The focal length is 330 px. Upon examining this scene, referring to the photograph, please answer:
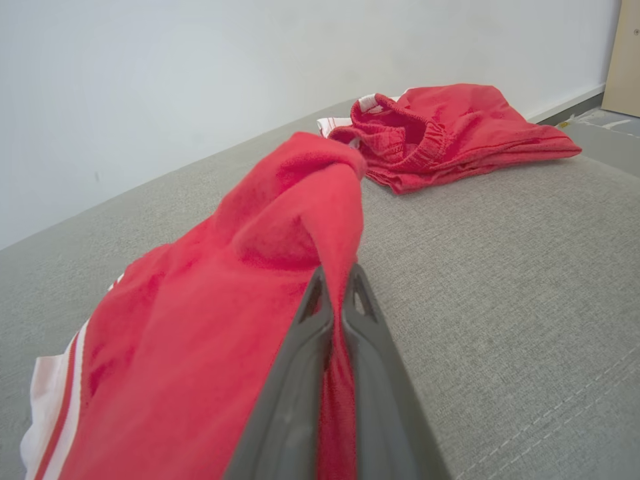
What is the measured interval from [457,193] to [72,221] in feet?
1.29

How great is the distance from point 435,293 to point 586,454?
9.8 centimetres

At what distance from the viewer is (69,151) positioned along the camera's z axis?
600 millimetres

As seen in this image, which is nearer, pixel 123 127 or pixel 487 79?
pixel 123 127

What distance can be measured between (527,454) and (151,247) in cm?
28.6

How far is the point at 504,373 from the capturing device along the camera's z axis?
13.7cm

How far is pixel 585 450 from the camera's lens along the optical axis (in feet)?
0.35

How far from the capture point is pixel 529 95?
0.82 metres

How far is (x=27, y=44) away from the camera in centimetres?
51.8

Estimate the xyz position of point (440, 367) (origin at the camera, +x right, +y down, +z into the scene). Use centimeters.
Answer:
(5.7, 6.1, 14.6)

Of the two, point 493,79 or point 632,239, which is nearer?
point 632,239

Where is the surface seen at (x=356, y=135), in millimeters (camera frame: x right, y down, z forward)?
(32, -91, 291)

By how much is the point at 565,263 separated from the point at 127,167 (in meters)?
0.69

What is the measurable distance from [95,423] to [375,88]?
0.71 metres

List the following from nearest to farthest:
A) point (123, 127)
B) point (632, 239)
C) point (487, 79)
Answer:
point (632, 239), point (123, 127), point (487, 79)

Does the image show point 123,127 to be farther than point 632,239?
Yes

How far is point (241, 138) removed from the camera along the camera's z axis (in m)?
0.67

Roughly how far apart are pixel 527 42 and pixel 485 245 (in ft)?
2.67

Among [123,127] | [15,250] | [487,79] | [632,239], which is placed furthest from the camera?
[487,79]

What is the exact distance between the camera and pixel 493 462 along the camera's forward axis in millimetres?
112

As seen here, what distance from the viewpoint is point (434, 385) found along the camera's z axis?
0.460ft

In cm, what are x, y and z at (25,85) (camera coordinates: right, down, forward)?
(-45.2, -23.6, 54.0)

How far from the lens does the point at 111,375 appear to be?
17.3 centimetres
